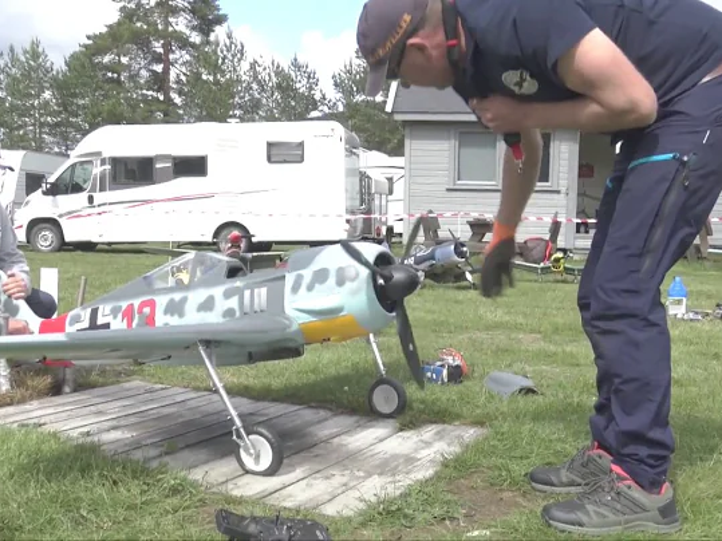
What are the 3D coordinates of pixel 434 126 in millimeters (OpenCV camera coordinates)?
(1753, -3424, 17351)

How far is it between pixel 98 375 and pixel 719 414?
408 cm

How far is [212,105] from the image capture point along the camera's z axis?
3857 cm

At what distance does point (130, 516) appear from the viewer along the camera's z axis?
2762 millimetres

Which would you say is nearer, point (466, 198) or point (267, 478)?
point (267, 478)

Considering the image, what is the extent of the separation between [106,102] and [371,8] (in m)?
37.8

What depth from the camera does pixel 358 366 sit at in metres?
5.37

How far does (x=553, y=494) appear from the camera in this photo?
9.88 feet

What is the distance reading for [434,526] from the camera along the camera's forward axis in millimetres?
2723

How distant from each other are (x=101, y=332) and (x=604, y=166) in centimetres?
2096

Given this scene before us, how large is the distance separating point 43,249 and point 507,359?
15442mm

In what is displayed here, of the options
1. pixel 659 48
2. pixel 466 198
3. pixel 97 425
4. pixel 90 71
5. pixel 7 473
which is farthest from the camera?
pixel 90 71

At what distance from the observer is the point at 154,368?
550 centimetres

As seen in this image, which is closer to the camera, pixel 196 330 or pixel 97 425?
pixel 196 330

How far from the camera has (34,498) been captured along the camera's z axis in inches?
112

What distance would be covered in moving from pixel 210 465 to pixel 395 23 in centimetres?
217

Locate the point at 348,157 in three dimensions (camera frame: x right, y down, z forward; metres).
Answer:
(-0.30, -2.86, 18.45)

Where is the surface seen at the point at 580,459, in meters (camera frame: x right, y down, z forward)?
(0.92, 0.79, 3.06)

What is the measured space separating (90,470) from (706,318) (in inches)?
285

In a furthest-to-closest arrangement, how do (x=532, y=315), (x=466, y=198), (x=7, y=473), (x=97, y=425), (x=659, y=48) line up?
(x=466, y=198), (x=532, y=315), (x=97, y=425), (x=7, y=473), (x=659, y=48)

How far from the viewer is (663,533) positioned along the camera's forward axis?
2561 millimetres

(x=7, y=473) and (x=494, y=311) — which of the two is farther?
(x=494, y=311)

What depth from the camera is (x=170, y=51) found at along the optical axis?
38735 mm
